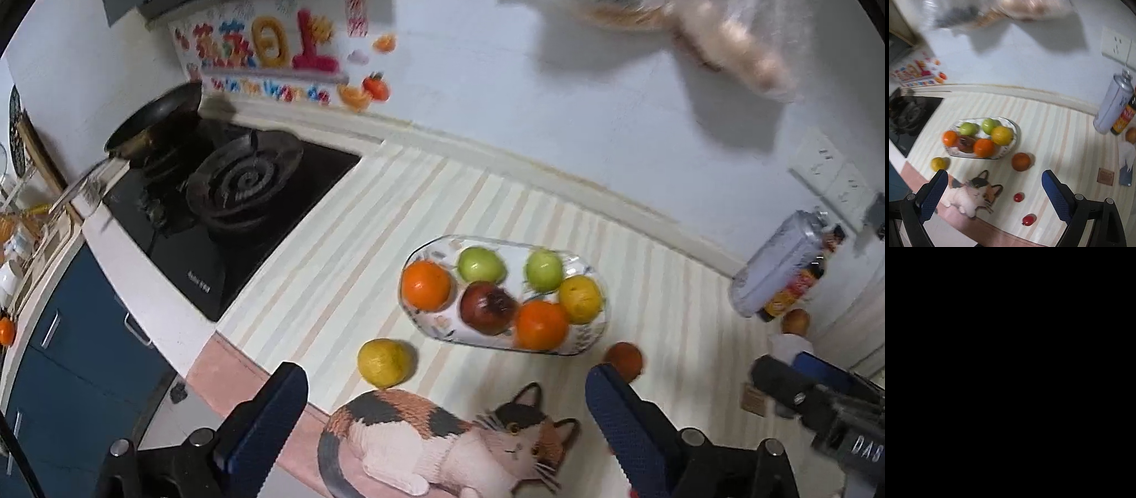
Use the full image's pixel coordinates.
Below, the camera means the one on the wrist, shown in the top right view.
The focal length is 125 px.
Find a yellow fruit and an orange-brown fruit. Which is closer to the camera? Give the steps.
Yellow fruit: at (939, 163), depth ~ 39.6 cm
Orange-brown fruit: at (1021, 161), depth ~ 32.6 cm
Comparison: 32.6 < 39.6
Closer: orange-brown fruit
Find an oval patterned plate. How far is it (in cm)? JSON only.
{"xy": [1011, 144], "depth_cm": 38.4}
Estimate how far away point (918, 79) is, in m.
0.709
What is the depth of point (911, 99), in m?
0.835
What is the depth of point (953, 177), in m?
0.406
